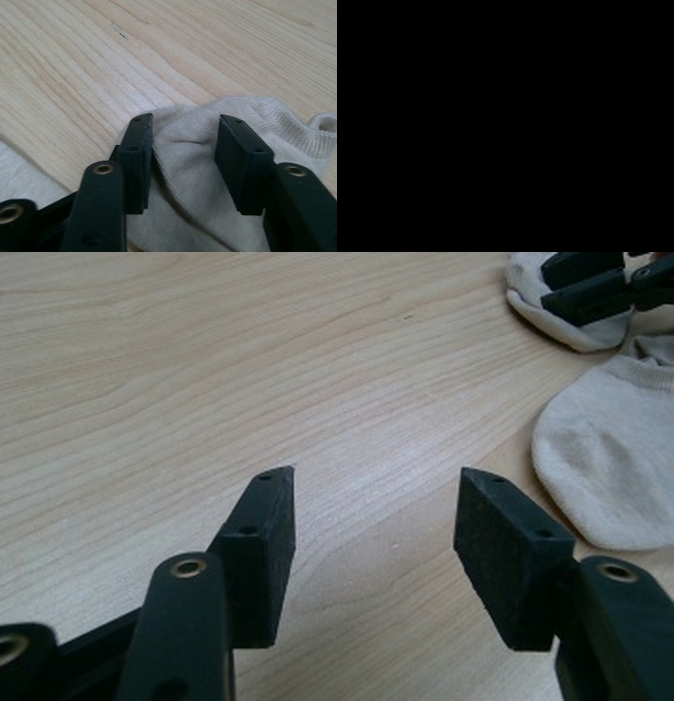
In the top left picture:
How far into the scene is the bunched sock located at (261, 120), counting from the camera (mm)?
around 107 millimetres

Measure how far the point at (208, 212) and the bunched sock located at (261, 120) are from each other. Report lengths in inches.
around 2.0 inches

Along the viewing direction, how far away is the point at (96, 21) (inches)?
around 6.0 inches

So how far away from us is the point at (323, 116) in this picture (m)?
around 0.131 metres

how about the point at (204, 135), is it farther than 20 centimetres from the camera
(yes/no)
no

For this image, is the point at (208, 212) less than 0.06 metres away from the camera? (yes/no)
no

